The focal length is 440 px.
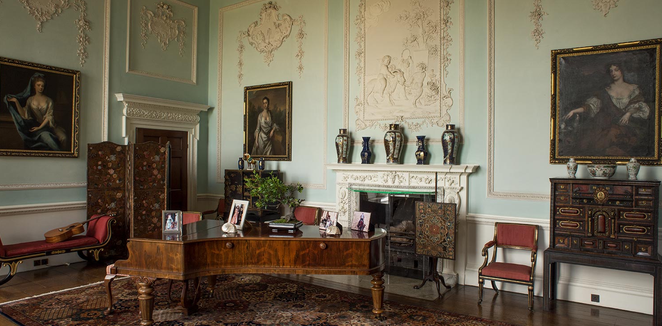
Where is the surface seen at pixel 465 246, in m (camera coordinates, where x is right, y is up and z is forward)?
(1.86, -1.16, 6.05)

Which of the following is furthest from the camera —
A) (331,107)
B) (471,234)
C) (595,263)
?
(331,107)

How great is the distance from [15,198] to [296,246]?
4.76 meters

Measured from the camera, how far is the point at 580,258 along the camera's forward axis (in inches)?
190

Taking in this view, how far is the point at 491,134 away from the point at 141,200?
5315 mm

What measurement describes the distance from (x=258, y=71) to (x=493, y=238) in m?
5.11

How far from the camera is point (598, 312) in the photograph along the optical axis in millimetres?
4929

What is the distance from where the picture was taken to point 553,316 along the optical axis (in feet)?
15.5

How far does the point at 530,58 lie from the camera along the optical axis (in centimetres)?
567

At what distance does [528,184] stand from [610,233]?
3.73 ft

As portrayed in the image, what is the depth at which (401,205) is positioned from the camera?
653 cm

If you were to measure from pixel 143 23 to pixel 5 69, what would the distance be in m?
2.45

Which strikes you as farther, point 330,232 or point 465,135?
point 465,135

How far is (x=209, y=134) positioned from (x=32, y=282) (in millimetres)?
4157

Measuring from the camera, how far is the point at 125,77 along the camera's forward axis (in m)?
7.58

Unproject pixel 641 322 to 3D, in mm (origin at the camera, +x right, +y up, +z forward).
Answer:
(3267, -1684, 4631)

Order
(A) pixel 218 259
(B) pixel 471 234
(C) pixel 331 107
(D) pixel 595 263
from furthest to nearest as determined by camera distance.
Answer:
1. (C) pixel 331 107
2. (B) pixel 471 234
3. (D) pixel 595 263
4. (A) pixel 218 259

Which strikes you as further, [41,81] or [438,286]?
[41,81]

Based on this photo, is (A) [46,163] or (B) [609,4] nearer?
(B) [609,4]

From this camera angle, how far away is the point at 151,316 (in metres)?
4.15

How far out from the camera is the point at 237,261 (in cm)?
405

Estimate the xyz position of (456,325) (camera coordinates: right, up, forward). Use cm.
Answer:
(126, -163, 439)

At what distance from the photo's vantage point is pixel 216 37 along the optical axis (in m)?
8.88
